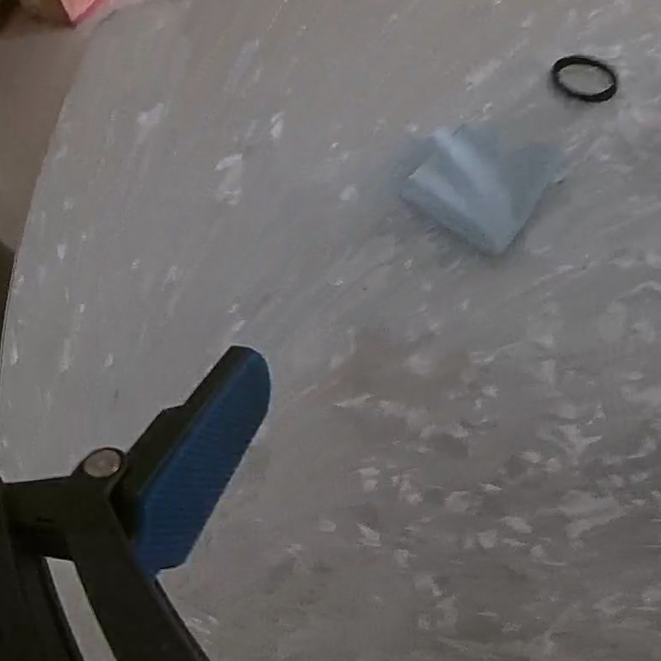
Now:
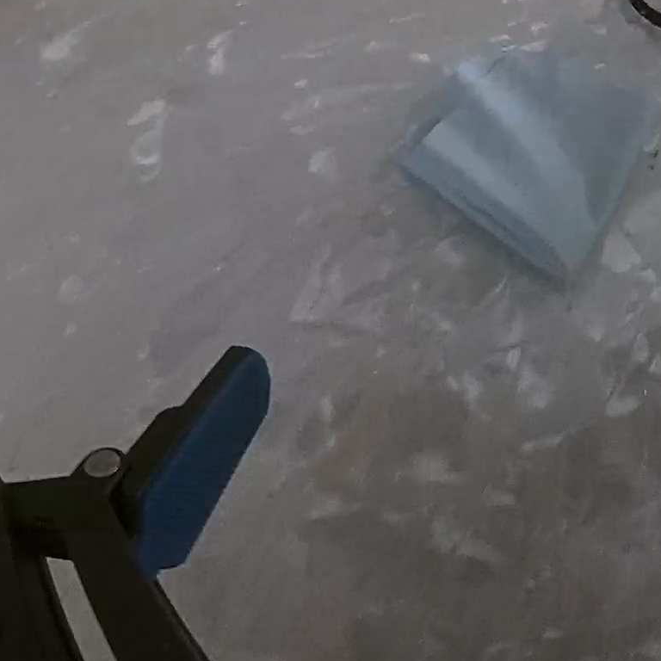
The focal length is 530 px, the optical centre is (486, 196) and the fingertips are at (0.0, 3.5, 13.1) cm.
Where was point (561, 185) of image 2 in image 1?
[496, 201]
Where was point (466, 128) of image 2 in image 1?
[436, 170]
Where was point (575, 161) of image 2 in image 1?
[506, 187]
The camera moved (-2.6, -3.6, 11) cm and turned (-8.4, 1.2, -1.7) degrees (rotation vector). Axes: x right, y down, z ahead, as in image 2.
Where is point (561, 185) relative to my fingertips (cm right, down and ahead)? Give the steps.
In image 1: (496, 201)
Lens distortion: small
Corrected for the turn = (496, 201) rotated by (8.4, -1.2, 1.7) degrees = (486, 123)
Parallax in x = 486 - 561 = -75 px
Pixels from centre = 486 - 486 = 0 px
Depth = (focal length * move right - pixels from centre * move ahead) / parallax = (530 * (-2.6) - 0 * 11) / (-75) = (-1378 - 0) / (-75) = -1378 / (-75) = 18.4 cm
Right of the camera = (x - centre x) * depth / focal length = (561 - 486) * 18.4 / 530 = 2.6 cm
Down from the camera = (y - centre y) * depth / focal length = (185 - 196) * 18.4 / 530 = -0.4 cm
From the fingertips = (right, down, depth) - fingertips = (2.6, -0.4, 18.4) - (0.0, 3.5, 13.1) = (2.6, -3.9, 5.3) cm
Between the fingers? no
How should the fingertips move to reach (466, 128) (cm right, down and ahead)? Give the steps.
In image 1: (436, 170)
Lens distortion: small
Corrected for the turn = (436, 170) rotated by (8.4, -1.2, 1.7) degrees = (426, 89)
Parallax in x = 426 - 466 = -40 px
Pixels from centre = 426 - 486 = -60 px
Depth = (focal length * move right - pixels from centre * move ahead) / parallax = (530 * (-2.6) - (-60) * 11) / (-40) = (-1378 - (-660)) / (-40) = -718 / (-40) = 17.9 cm
Right of the camera = (x - centre x) * depth / focal length = (466 - 486) * 17.9 / 530 = -0.7 cm
Down from the camera = (y - centre y) * depth / focal length = (128 - 196) * 17.9 / 530 = -2.3 cm
From the fingertips = (right, down, depth) - fingertips = (-0.7, -2.3, 17.9) - (0.0, 3.5, 13.1) = (-0.7, -5.8, 4.8) cm
Between the fingers? no
